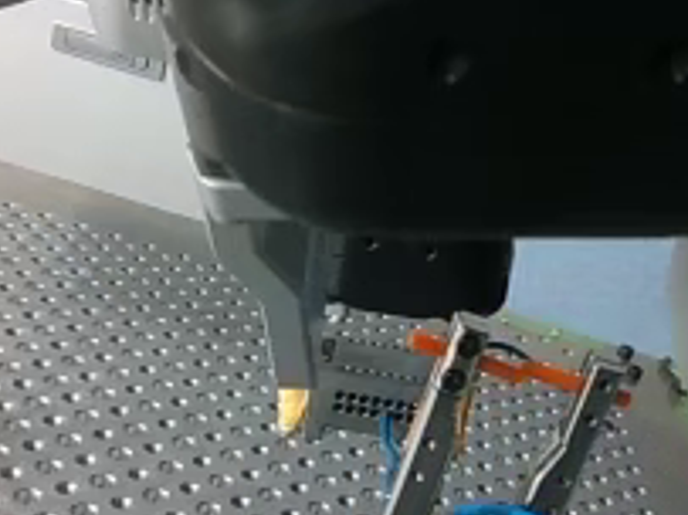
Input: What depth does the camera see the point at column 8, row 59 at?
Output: 43.4 inches.
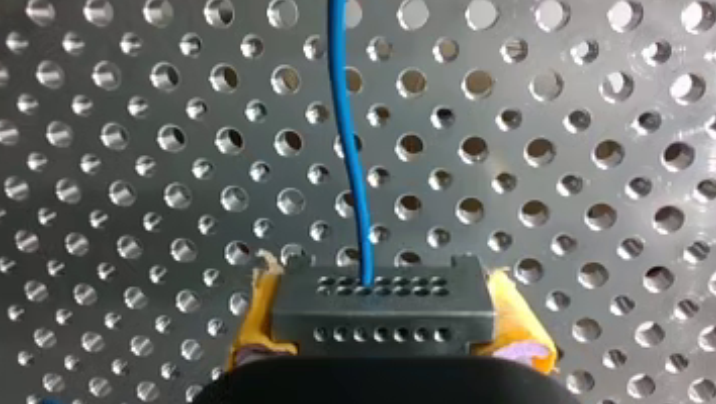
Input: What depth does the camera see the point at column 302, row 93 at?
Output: 7.6 inches.
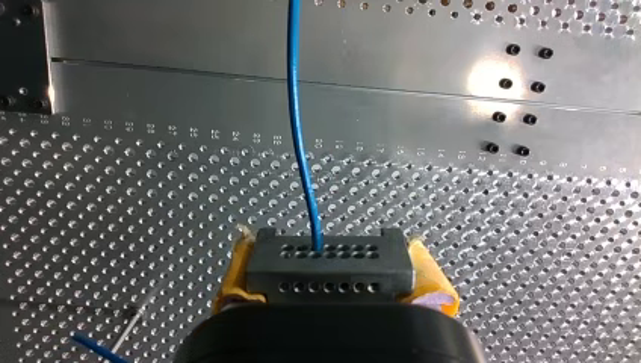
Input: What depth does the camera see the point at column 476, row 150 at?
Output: 17.4 inches.
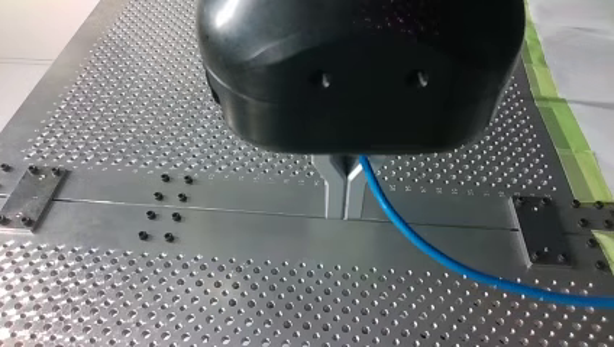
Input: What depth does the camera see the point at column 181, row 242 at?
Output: 20.2 inches.
